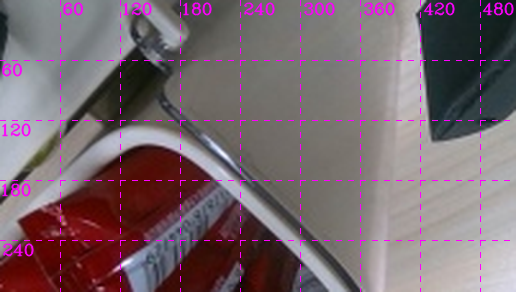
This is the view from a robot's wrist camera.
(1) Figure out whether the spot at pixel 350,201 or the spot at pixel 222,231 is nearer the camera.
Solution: The spot at pixel 350,201.
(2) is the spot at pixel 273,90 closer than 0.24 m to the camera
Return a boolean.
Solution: True
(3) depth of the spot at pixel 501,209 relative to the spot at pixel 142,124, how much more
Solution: Approximately 0.159 m.
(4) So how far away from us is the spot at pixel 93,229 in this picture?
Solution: Approximately 0.089 m.
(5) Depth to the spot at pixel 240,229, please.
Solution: Approximately 0.131 m.
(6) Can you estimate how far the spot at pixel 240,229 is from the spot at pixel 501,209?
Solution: Approximately 0.158 m.
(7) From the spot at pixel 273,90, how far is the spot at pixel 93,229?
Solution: Approximately 0.041 m.
